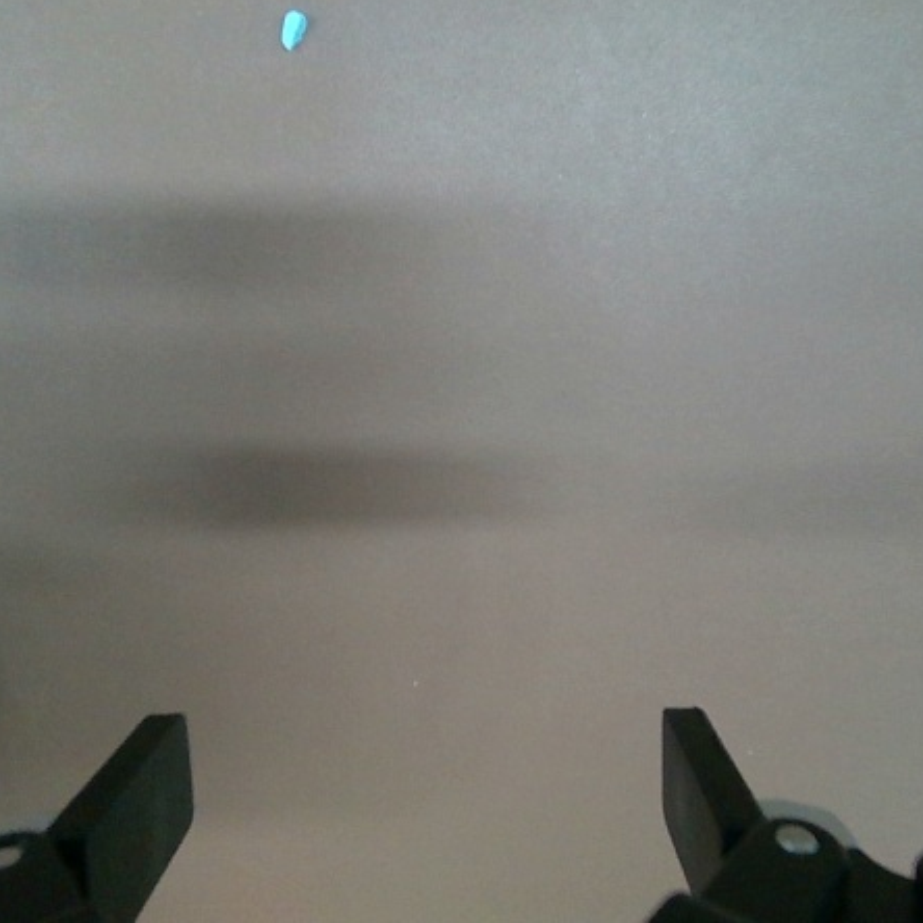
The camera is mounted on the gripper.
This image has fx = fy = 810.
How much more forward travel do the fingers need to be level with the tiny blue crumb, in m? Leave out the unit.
0.133
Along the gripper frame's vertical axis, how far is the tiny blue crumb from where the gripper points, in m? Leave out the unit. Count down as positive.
-0.183
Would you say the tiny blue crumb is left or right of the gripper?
left
